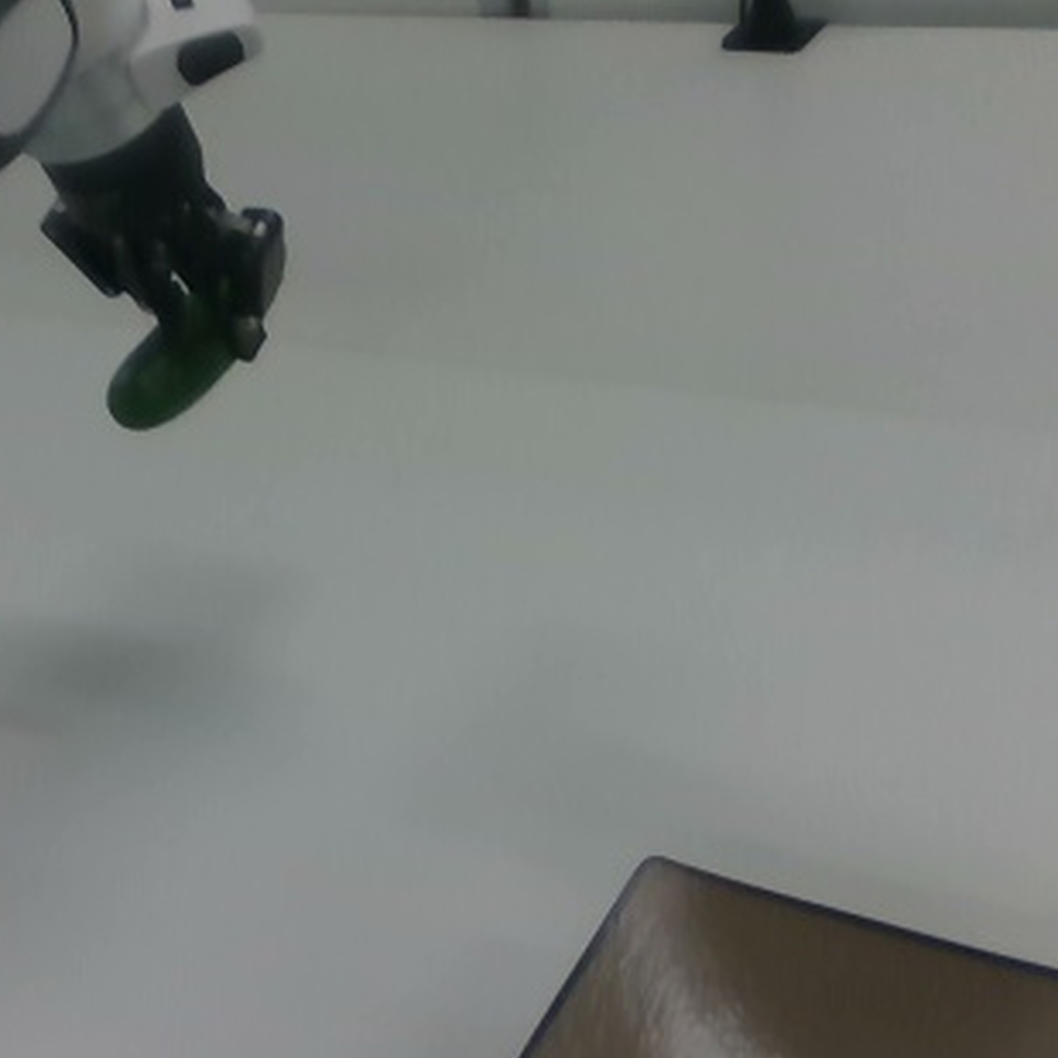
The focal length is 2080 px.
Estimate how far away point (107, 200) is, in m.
1.002
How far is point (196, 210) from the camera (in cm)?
102.8
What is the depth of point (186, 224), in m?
1.035
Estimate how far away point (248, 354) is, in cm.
111.2
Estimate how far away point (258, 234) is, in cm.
103.1
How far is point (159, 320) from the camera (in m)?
1.120
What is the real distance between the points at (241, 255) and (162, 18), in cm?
13.0
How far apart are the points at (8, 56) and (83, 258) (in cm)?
25.0
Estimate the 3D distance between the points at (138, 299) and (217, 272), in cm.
6.0
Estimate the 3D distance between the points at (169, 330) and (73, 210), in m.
0.124
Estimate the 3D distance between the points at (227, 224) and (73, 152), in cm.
9.8
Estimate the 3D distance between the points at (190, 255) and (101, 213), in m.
0.062
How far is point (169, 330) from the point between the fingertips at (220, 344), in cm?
3.0
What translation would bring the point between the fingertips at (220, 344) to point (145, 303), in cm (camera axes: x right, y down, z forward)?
-3.9, -2.0, -2.6
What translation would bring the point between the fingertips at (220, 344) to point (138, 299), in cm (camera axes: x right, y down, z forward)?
-4.2, -2.2, -2.6
